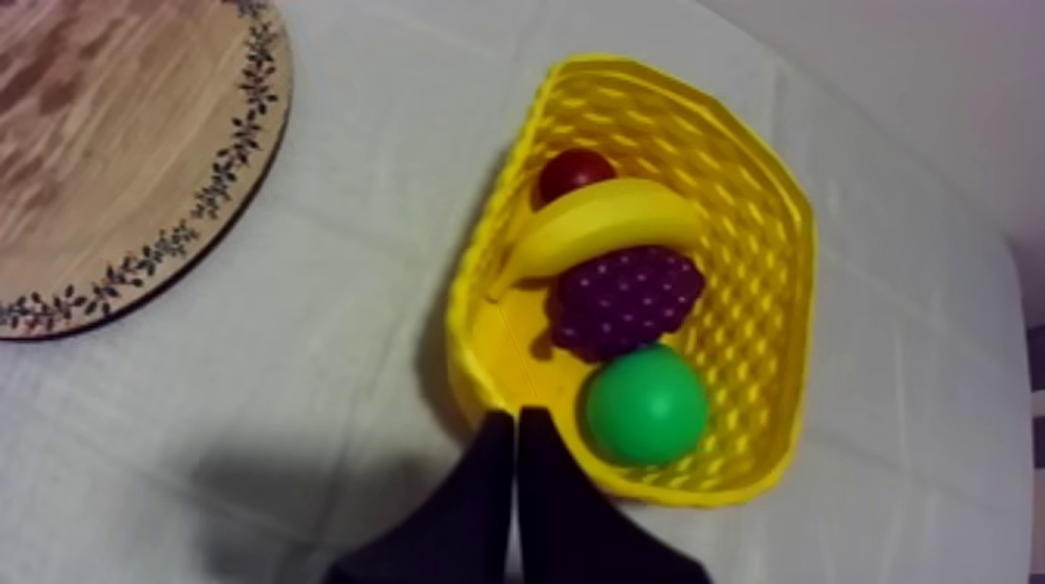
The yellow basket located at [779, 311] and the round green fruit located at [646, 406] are 9.5 cm apart.
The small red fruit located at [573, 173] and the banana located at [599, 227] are 4.6 cm apart.
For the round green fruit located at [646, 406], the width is 7.0 cm.
